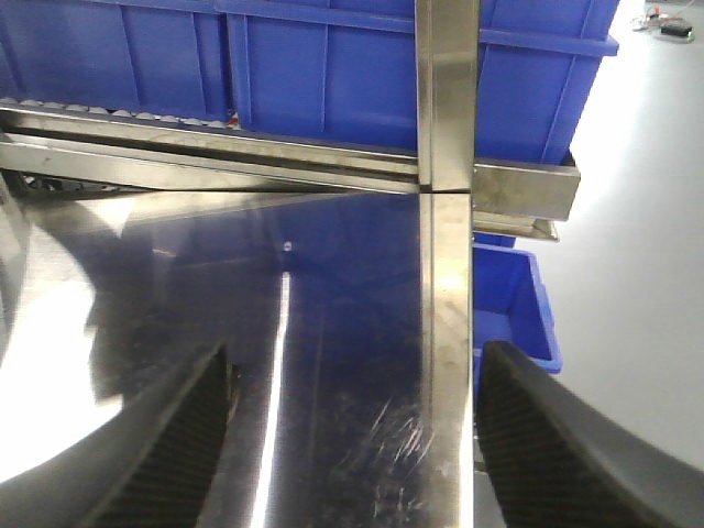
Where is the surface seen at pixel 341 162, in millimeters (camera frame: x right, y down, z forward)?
(-12, -109, 703)

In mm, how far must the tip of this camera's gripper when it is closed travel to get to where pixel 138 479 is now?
56

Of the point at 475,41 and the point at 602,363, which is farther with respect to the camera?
the point at 602,363

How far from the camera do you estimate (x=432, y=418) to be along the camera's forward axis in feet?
1.223

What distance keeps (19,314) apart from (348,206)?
34.9cm

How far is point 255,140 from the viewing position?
0.706m

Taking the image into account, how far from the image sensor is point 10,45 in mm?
775

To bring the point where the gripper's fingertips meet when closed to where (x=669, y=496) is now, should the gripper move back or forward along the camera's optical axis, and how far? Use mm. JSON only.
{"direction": "back", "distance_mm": 56}

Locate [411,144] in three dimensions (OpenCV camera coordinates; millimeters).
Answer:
(81, -135, 721)

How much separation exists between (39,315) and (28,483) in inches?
20.12

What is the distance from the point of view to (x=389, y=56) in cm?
65.8

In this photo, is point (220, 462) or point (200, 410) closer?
point (200, 410)

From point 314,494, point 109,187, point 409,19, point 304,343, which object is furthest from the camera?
point 109,187

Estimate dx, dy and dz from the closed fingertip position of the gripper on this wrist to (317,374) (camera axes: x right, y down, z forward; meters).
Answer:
(-0.026, 0.069, 0.297)

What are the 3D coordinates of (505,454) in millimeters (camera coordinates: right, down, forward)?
(29, 39, 103)

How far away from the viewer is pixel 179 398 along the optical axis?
0.090m

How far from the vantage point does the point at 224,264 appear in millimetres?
555

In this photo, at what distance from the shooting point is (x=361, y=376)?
1.351 ft

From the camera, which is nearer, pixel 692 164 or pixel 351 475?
pixel 351 475

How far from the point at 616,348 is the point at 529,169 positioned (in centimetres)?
92.6

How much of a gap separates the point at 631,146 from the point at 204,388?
7.980ft

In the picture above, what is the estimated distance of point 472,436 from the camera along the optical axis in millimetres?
362

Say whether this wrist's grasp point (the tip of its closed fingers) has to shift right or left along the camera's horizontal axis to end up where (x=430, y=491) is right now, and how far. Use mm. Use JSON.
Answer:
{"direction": "right", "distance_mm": 48}

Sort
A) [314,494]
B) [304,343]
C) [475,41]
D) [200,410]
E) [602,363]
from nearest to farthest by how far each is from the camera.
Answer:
[200,410], [314,494], [304,343], [475,41], [602,363]

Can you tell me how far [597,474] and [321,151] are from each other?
2.137 ft

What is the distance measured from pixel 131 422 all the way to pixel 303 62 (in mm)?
655

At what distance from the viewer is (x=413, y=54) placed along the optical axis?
2.134 ft
